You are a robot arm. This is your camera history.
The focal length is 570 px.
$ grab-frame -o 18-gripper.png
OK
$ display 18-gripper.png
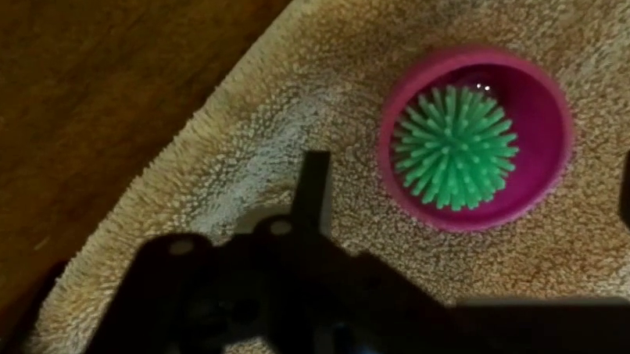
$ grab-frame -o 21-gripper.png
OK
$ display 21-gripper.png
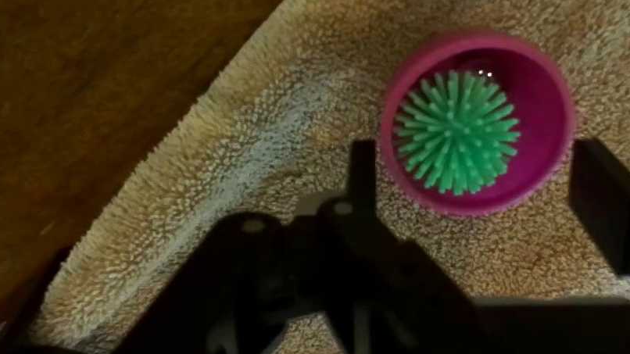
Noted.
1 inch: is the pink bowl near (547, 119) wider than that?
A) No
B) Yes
B
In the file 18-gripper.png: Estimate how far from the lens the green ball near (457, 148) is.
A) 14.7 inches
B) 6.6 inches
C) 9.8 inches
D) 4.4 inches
B
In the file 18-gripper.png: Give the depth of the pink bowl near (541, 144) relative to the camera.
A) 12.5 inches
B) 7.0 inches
B
